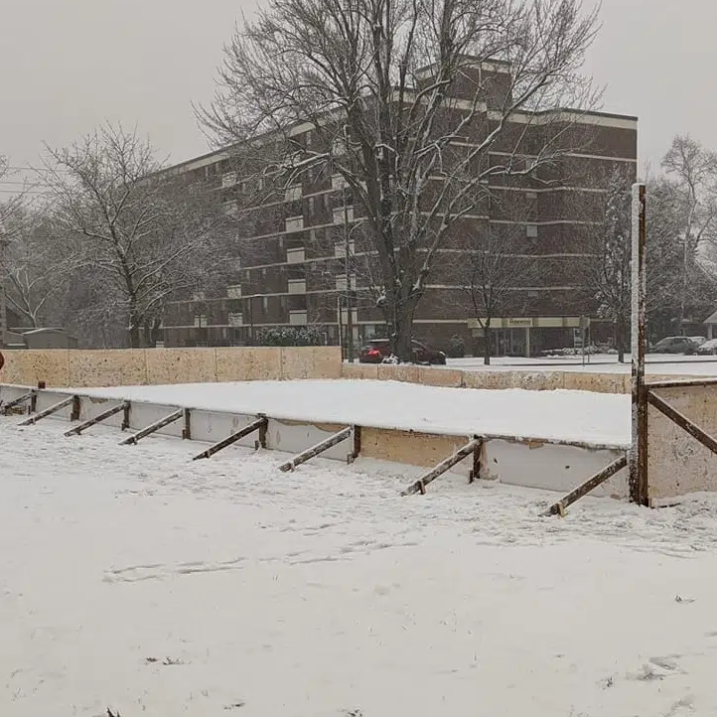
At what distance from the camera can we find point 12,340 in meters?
70.4

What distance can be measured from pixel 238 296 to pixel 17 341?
16.3 metres

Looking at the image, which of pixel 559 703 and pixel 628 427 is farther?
pixel 628 427

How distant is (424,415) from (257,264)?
60525mm

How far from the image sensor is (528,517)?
8.80 meters

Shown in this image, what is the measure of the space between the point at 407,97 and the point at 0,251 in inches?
922

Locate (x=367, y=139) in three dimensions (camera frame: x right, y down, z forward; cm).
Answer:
(34, -730, 3342)

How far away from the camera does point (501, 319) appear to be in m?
59.6

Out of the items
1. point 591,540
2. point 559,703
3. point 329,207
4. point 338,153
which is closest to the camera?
point 559,703

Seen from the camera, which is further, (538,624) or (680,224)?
(680,224)

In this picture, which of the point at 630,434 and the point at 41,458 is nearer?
the point at 630,434

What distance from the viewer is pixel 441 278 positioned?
192 feet

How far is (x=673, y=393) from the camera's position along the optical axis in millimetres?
9293

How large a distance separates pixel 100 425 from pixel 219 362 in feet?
26.2

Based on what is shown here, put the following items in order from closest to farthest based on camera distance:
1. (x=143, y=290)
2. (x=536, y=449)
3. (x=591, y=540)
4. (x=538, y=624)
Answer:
(x=538, y=624), (x=591, y=540), (x=536, y=449), (x=143, y=290)

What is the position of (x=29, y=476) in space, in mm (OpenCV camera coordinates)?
(-3934, 1417, 12023)

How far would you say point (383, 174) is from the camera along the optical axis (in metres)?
33.6

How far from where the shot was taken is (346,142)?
109ft

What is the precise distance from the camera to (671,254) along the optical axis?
55.3 meters

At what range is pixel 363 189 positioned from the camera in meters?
36.7

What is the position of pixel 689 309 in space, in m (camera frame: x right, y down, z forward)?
(24.31, -3.64, 71.24)

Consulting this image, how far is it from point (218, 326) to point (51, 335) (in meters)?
16.7

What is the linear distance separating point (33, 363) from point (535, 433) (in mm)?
17033
